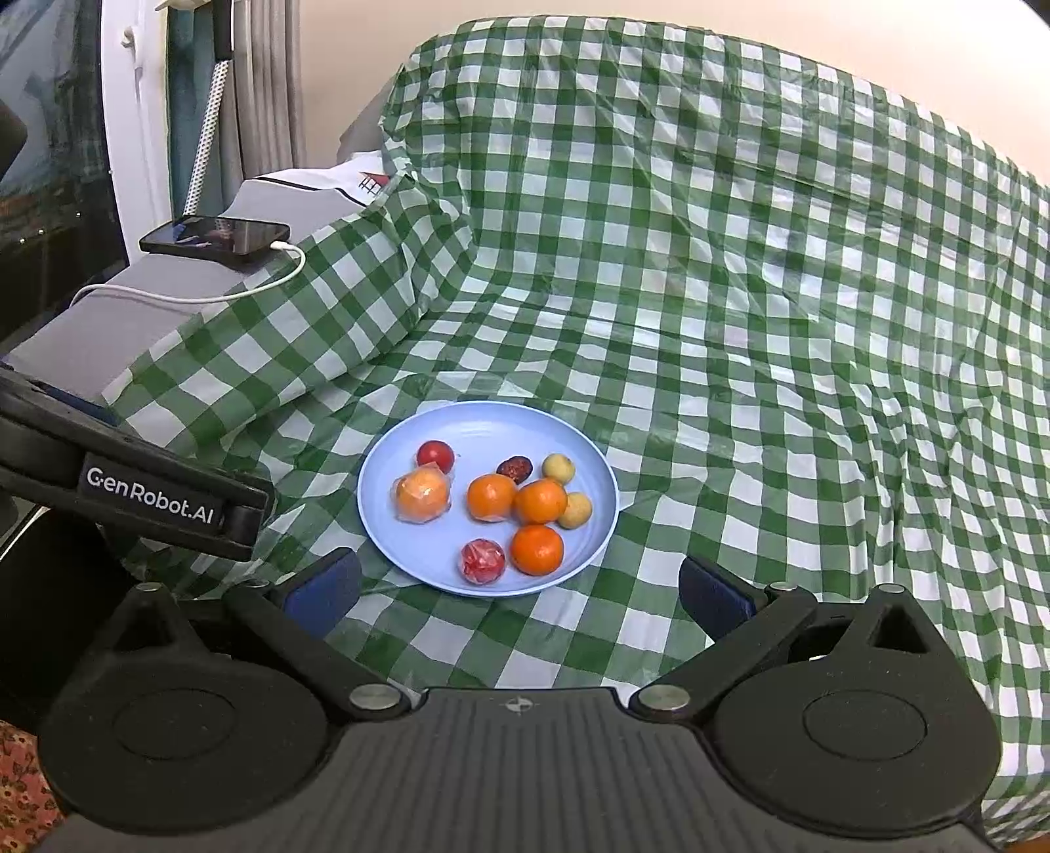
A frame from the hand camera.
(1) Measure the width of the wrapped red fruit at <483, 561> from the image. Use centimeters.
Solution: Looks like 3.1 cm.
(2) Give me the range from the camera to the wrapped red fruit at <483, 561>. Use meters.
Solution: It's 0.317 m away.
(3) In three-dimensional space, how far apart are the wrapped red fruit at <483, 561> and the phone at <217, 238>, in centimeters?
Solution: They're about 38.0 cm apart.
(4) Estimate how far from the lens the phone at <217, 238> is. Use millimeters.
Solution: Maybe 370 mm.
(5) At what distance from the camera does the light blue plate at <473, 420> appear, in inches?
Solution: Roughly 17.4 in from the viewpoint.
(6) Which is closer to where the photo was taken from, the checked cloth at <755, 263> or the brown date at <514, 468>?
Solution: That's the brown date.
